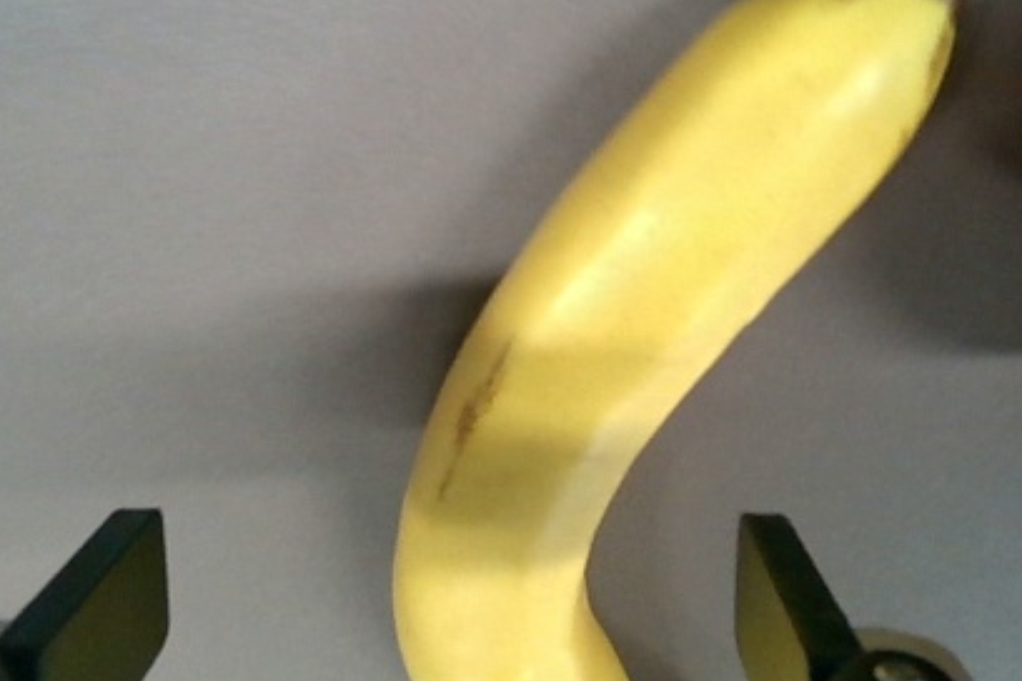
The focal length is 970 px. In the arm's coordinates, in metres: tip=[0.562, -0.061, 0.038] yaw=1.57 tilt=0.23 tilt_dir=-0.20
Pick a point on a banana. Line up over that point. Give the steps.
Banana: at (790, 106)
Spot straight below the gripper: (454, 540)
Offset right in the image: about 0.053 m
Offset up in the image: about 0.077 m
Image right, in the arm's axes = (cos(yaw), sin(yaw)) = (cos(1.57), sin(1.57)) = (0.001, 1.000)
Image up, in the arm's axes = (-sin(yaw), cos(yaw)) = (-1.000, 0.001)
Move = offset right * image right + offset up * image up = 0.053 * (0.001, 1.000) + 0.077 * (-1.000, 0.001) = (-0.077, 0.053) m
Goal = tip + move = (0.562, -0.061) + (-0.077, 0.053) = (0.485, -0.008) m
Length of the move = sqrt((-0.077)^2 + 0.053^2) = 0.093 m
Lined up before moving (within 0.02 m)? 0.093 >= 0.02, so no
